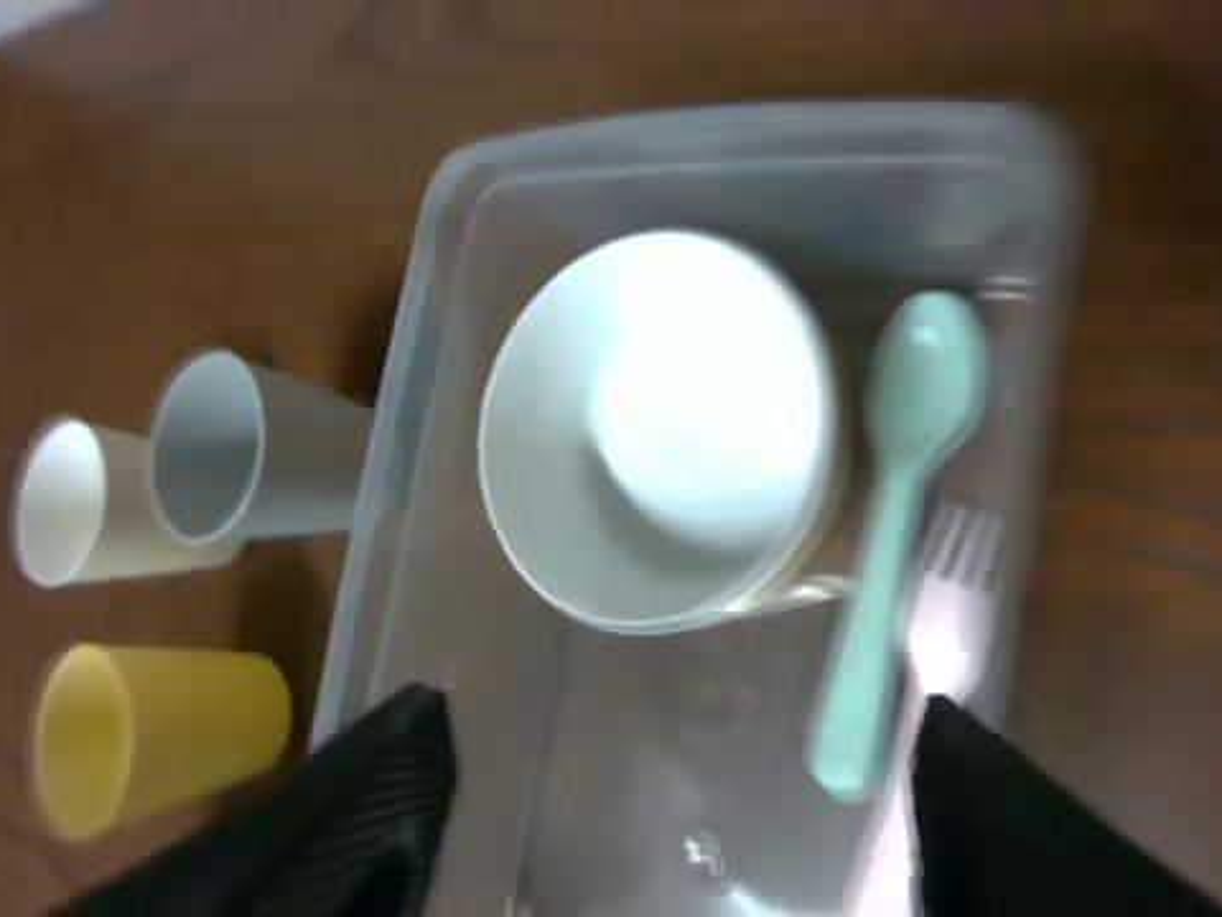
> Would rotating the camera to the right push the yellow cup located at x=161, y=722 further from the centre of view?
yes
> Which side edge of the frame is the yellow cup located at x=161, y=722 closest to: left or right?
left
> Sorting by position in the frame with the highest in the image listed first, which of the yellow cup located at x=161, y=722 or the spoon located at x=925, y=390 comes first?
the spoon
